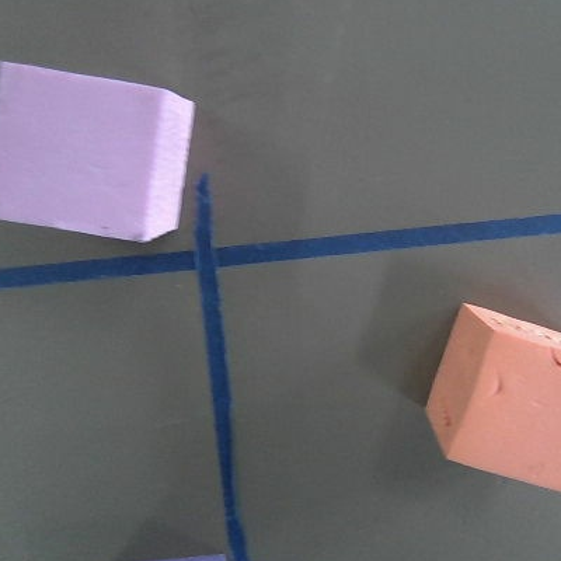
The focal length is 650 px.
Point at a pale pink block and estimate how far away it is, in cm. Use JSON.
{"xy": [86, 149], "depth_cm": 24.8}
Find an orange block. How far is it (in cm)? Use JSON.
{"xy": [522, 394], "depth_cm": 27.3}
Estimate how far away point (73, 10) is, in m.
0.30
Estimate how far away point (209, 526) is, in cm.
33.6
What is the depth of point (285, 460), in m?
0.33
